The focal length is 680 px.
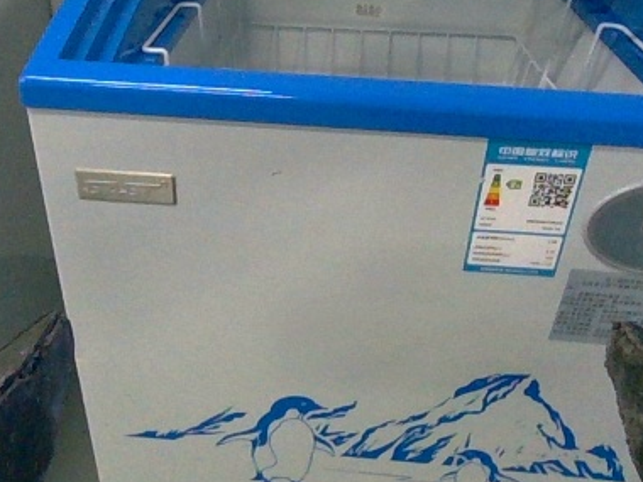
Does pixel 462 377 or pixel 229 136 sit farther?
pixel 462 377

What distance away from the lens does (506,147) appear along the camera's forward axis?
0.422m

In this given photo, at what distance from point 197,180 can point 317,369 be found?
186 millimetres

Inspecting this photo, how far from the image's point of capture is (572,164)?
0.427 m

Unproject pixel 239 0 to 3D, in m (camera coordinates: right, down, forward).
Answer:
(-0.105, -0.308, 0.843)

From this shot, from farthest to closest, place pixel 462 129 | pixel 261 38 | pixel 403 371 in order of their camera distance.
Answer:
1. pixel 261 38
2. pixel 403 371
3. pixel 462 129

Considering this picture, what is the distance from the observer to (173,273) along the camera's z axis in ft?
1.626

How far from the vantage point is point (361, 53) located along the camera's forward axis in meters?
0.920

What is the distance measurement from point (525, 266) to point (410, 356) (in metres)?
0.114

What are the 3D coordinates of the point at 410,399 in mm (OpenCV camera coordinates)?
(71, 127, 556)

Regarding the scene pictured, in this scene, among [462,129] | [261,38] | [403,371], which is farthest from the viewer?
[261,38]

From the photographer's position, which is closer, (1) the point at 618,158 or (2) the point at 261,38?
(1) the point at 618,158

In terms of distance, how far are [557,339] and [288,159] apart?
24.2 centimetres

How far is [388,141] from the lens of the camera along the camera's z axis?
0.424 meters

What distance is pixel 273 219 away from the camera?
464 mm

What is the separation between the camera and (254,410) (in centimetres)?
57.3

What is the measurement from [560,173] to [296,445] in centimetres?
32.5

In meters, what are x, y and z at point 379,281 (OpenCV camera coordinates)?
(0.041, 0.028, 0.487)

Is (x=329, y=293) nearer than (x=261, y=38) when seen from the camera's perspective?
Yes

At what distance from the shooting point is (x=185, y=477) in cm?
63.3

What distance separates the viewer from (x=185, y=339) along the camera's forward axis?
1.736ft

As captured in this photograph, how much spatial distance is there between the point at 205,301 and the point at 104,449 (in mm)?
211

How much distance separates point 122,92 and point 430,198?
211 mm
